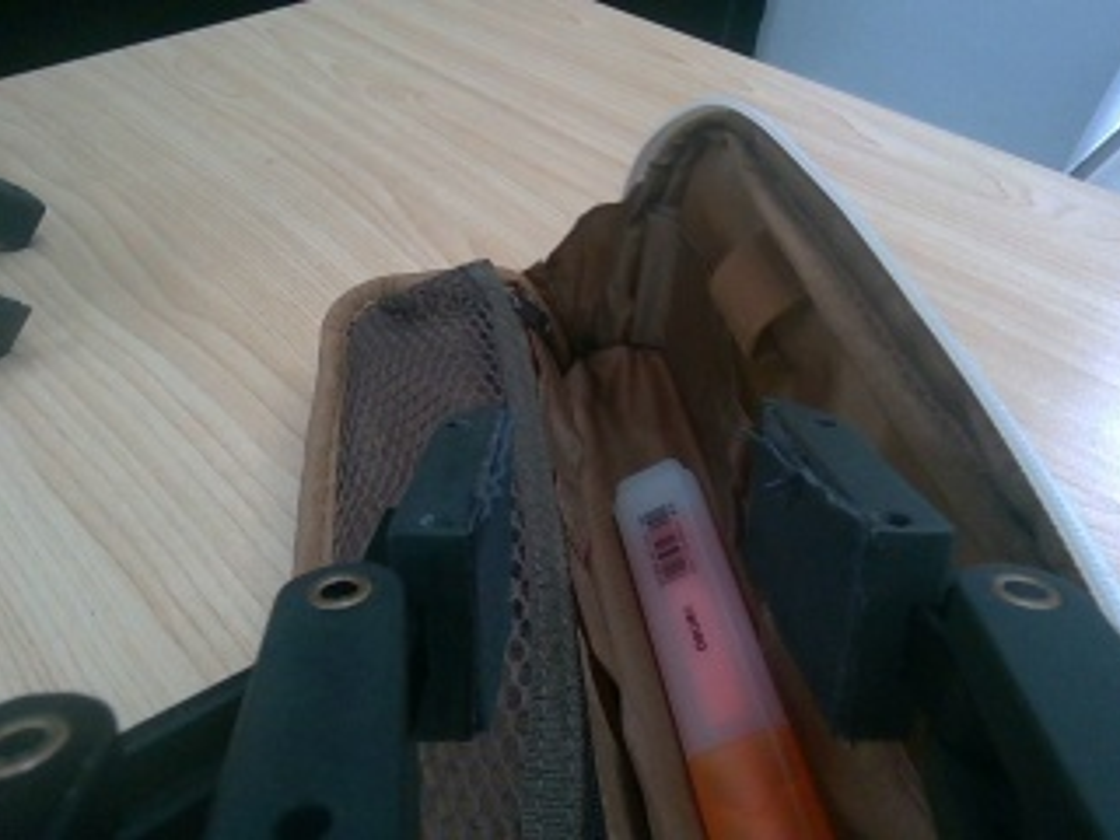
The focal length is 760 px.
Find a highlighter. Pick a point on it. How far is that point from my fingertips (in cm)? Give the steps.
Where the fingertips would meet: pixel (629, 463), depth ≈ 11.2 cm
Highlighter: pixel (701, 628), depth ≈ 18.3 cm
Ahead = object depth − fingertip depth = 18.3 − 11.2 = 7.1 cm
Right of the fingertips ≈ 2.3 cm
Down from the fingertips ≈ 4.4 cm
Distance = √(ahead² + right² + down²) = √(7.1² + 2.3² + 4.4²) = 8.7 cm
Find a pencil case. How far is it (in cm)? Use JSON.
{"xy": [652, 351], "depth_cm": 25.3}
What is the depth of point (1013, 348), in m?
0.293
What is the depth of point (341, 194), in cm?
35.2
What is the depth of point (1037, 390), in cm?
27.7
